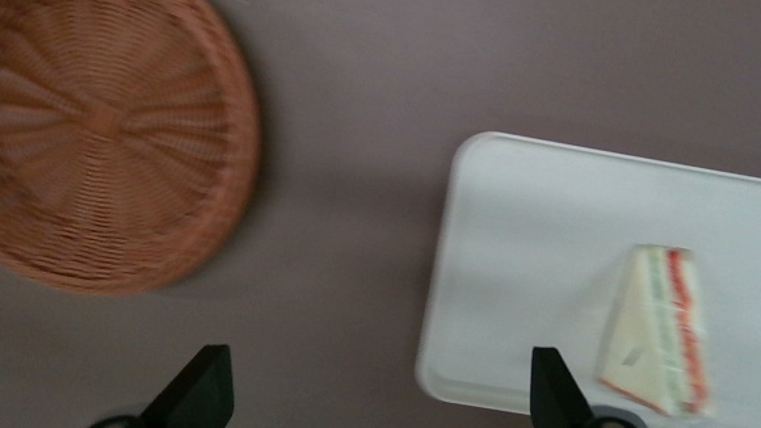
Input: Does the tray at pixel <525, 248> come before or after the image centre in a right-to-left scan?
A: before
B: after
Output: A
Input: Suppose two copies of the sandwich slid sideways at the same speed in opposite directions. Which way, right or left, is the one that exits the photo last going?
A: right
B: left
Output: B
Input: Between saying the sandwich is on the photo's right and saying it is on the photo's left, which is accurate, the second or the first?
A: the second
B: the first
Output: B
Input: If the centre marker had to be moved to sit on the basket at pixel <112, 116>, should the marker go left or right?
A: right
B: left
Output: B
